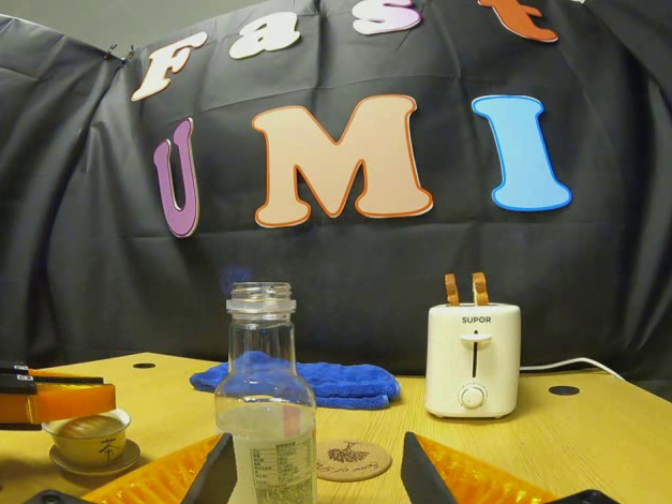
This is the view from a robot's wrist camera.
Of the white toaster at pixel (474, 358) and the round cork coaster at pixel (353, 459), the more distant from the viewpoint is the white toaster.
From the look of it, the teacup at pixel (91, 440) is 191mm from the camera.
From the viewpoint of this photo, the surface at (245, 312) is 173mm away.
The surface at (448, 118) lies at roughly 638mm from the camera.
The surface at (415, 192) appears at a camera distance of 651mm.
Comparing how far the surface at (565, 166) and the surface at (273, 139) are from the camera, the nearer is the surface at (565, 166).
